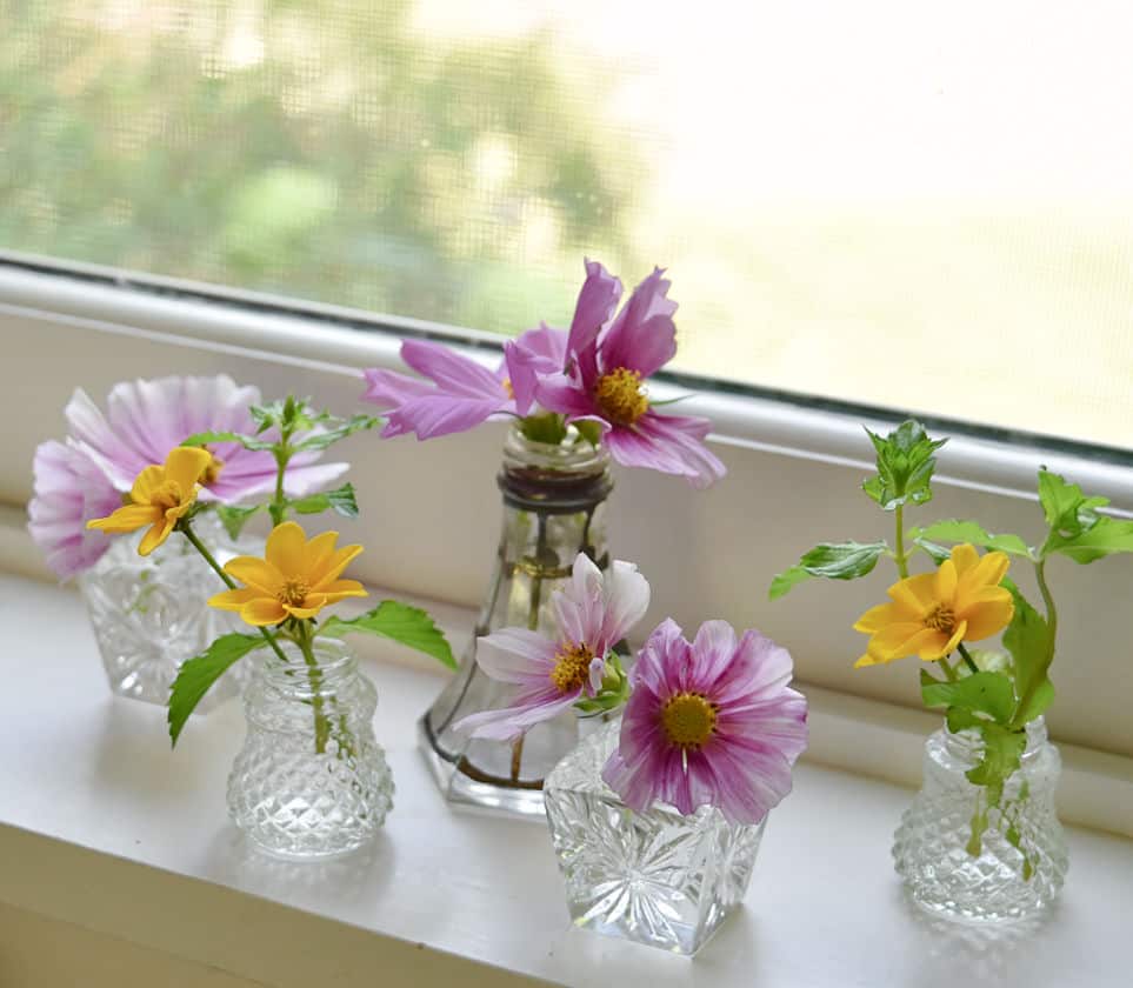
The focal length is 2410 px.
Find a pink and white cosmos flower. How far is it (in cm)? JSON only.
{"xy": [180, 419], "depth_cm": 71.8}
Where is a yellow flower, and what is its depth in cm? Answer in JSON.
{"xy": [939, 609], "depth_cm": 61.1}
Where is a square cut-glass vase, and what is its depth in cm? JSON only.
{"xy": [642, 856], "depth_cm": 61.9}
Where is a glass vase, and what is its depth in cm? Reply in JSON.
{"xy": [521, 600], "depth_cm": 68.4}
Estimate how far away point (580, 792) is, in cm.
62.2
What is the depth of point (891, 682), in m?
0.725
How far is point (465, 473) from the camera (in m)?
0.756
